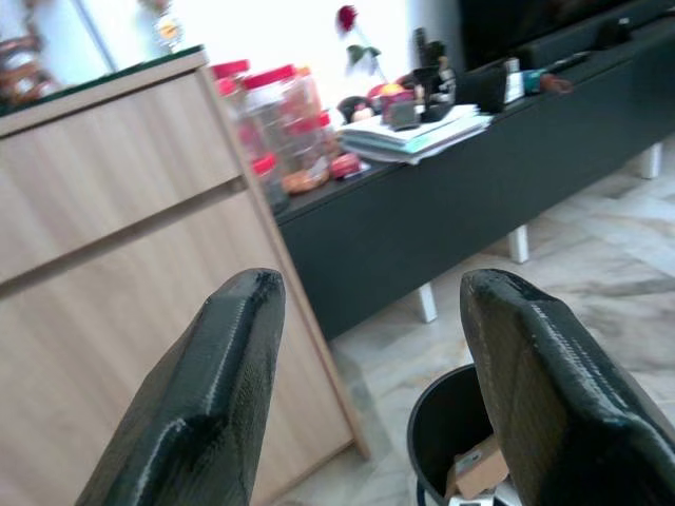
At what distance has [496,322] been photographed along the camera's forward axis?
82 mm

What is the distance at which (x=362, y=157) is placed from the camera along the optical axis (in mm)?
1043

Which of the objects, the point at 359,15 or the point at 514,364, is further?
the point at 359,15

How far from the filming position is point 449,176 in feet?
3.294

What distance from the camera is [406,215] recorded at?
0.984 metres

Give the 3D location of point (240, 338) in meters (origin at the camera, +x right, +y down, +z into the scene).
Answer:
(-0.016, 0.014, 0.068)

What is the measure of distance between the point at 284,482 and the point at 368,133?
782 millimetres

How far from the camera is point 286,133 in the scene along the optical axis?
3.013 feet

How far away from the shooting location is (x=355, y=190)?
911 mm

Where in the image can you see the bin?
[464,443]

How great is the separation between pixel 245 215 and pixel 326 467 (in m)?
0.651

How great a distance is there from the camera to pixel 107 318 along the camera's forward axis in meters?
0.609

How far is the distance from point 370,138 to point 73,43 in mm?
696

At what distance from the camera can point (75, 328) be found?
0.594 metres

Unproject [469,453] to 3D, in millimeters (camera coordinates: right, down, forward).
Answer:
(231, 362, 757)

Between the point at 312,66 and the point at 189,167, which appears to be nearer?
the point at 189,167

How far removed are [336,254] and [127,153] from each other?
0.487 m

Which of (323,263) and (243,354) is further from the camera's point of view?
(323,263)
